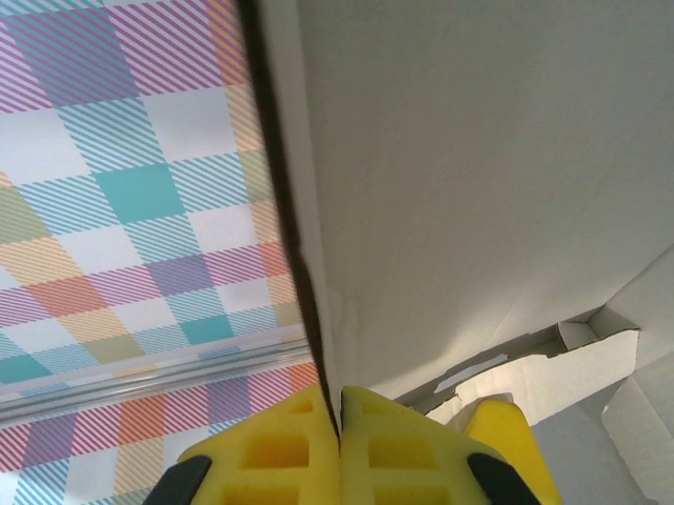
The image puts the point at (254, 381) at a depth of 88.2 centimeters.
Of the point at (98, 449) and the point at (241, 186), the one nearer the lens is the point at (241, 186).
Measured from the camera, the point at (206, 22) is 40.2 centimeters away.
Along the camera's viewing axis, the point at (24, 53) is 38.8 centimeters out.
